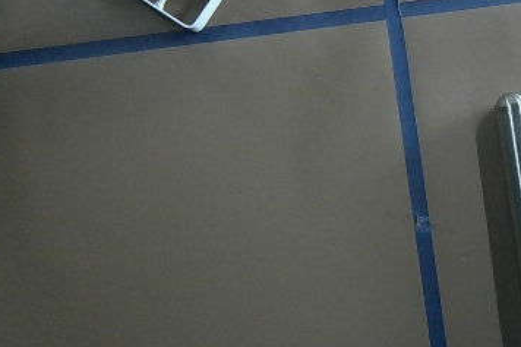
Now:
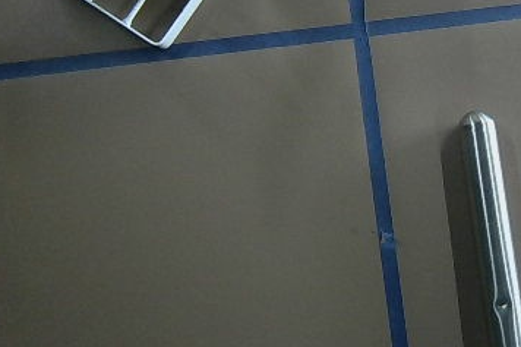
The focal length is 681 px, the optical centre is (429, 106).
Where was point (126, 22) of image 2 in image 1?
[158, 5]
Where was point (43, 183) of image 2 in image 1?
[78, 168]
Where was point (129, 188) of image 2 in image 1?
[164, 172]
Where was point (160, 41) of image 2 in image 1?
[192, 24]
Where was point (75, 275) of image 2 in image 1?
[111, 260]
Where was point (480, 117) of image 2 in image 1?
[517, 99]
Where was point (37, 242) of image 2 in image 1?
[73, 226]
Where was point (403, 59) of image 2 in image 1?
[437, 40]
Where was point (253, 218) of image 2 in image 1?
[288, 202]
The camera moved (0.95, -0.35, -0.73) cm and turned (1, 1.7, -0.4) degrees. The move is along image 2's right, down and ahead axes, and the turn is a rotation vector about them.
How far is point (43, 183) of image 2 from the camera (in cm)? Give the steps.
In image 1: (78, 168)
Lens distortion: small
Without the rotation = (78, 168) rotated by (-1, -1.7, 0.4) degrees = (51, 179)
Shift in x = 51 − 43 = 8 px, too small to triangulate
Depth ≈ 41.4 cm
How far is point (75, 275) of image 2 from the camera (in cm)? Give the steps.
In image 1: (111, 260)
Lens distortion: small
Without the rotation = (111, 260) rotated by (-1, -1.7, 0.4) degrees = (84, 273)
Shift in x = 84 − 75 = 9 px, too small to triangulate
Depth ≈ 41.0 cm
